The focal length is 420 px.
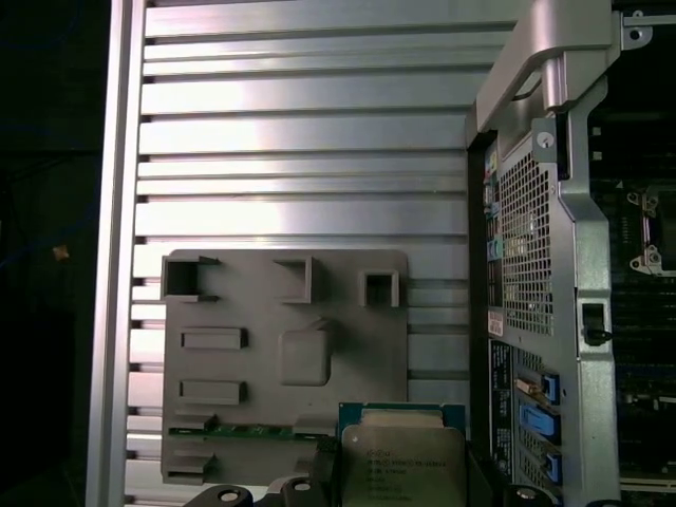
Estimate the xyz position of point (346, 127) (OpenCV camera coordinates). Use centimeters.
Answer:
(0.9, -12.1, 38.0)

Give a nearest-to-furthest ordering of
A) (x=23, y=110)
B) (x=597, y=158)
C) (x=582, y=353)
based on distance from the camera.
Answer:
(x=582, y=353) → (x=597, y=158) → (x=23, y=110)

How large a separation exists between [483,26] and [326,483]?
0.40 m

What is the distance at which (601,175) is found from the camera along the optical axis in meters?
0.34

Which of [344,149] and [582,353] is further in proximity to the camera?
[344,149]

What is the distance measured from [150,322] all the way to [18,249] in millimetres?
1207

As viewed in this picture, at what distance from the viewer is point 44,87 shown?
1.32m

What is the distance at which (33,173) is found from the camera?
1.29m

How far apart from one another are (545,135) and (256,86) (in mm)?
272

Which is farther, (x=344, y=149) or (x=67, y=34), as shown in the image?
(x=67, y=34)

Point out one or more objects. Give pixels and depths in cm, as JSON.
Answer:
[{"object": "green memory stick", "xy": [249, 429], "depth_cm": 35.3}]

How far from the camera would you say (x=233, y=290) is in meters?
0.38

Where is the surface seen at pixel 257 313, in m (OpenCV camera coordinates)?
(-0.071, 0.047, 0.371)

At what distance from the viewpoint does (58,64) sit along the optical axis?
1.32 meters

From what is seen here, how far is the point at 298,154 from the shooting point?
0.38 metres

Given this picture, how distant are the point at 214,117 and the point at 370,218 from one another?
0.577 ft

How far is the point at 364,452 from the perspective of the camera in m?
0.15

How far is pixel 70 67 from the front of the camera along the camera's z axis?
4.330 ft
